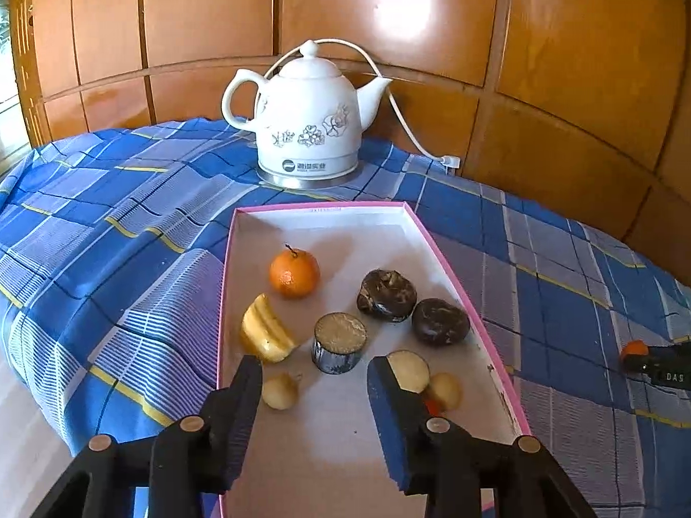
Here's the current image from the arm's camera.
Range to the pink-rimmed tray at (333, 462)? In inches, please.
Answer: 6.6
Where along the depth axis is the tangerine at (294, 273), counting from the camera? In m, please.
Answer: 0.244
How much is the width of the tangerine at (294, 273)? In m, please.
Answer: 0.040
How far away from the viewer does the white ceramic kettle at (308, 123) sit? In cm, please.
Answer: 34.8
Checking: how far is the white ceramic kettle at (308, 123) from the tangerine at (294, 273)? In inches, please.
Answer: 8.3
